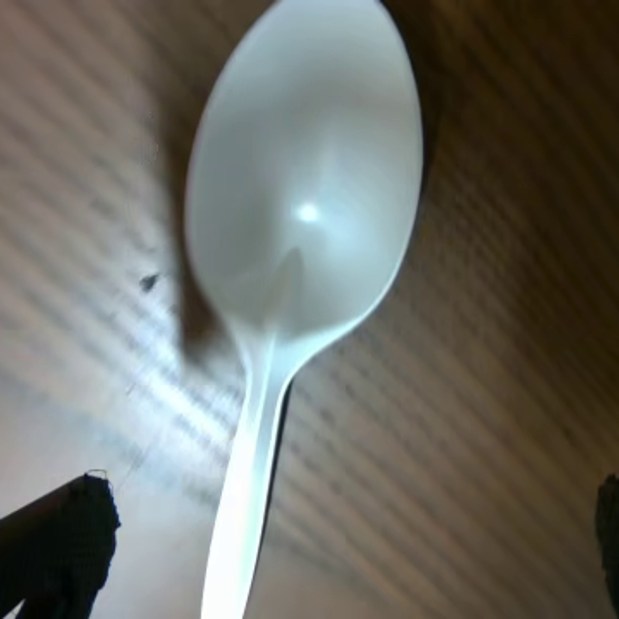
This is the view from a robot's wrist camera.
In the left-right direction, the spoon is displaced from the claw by 0.7 cm left.
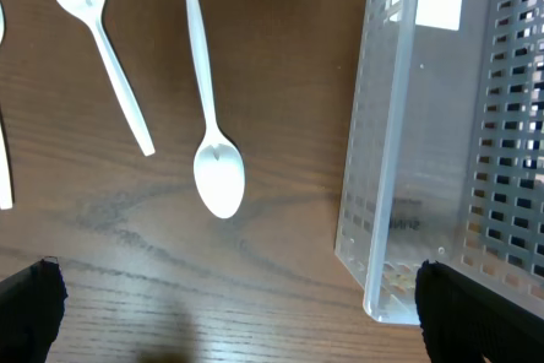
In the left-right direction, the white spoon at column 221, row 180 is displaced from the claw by 1.1 cm left.
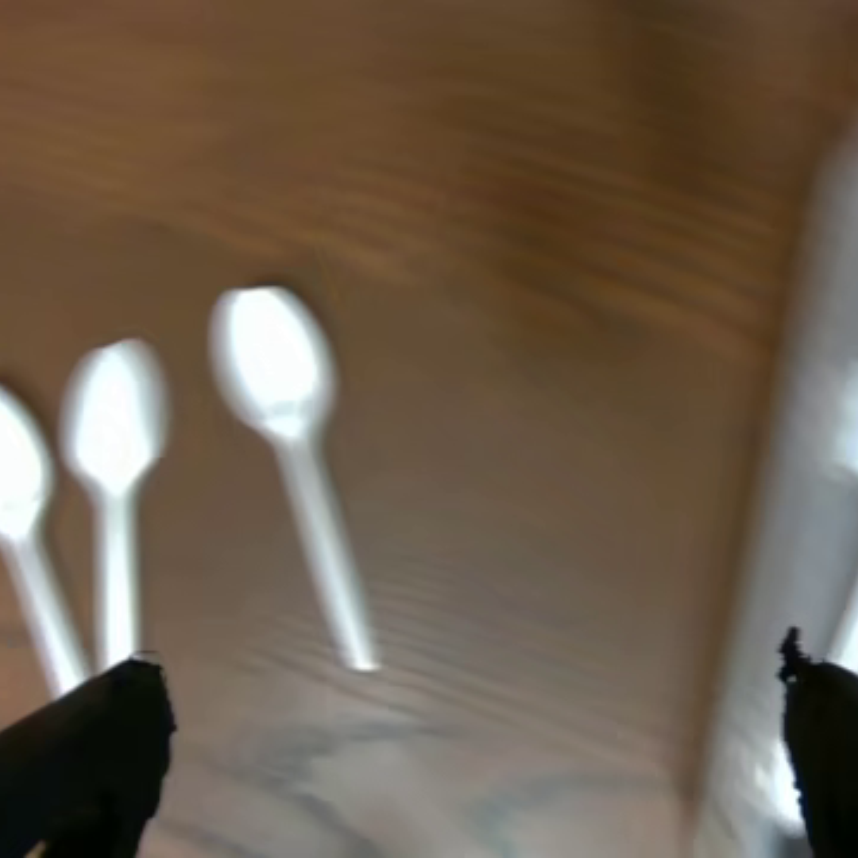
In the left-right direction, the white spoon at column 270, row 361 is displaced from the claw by 8.7 cm left.
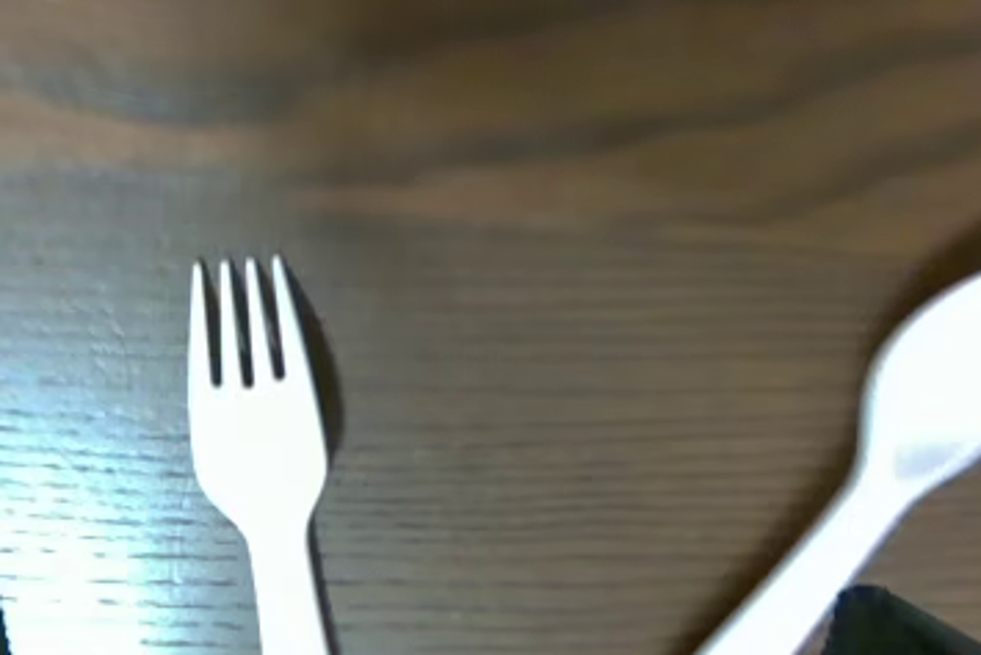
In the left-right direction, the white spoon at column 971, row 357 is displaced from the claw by 11.8 cm right.
